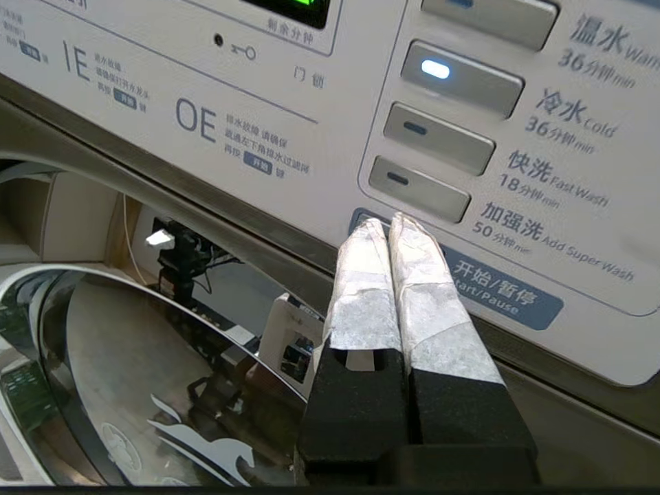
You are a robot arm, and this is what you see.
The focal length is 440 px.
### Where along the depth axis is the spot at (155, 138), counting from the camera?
about 0.157 metres

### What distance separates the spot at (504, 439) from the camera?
about 0.064 metres

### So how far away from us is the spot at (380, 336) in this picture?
about 0.084 metres

